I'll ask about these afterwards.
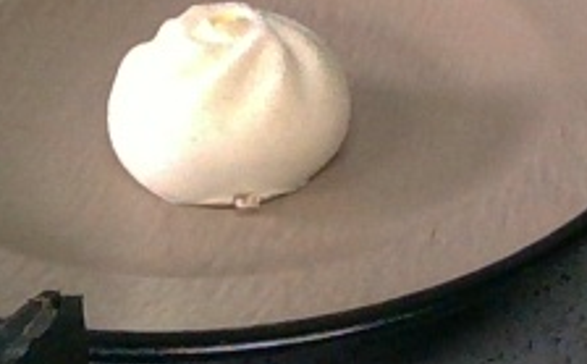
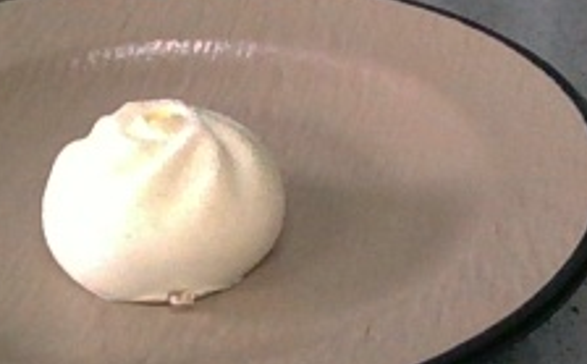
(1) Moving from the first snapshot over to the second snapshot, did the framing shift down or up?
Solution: up
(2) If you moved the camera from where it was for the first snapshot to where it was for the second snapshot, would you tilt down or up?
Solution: up
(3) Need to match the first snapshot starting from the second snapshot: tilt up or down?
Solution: down
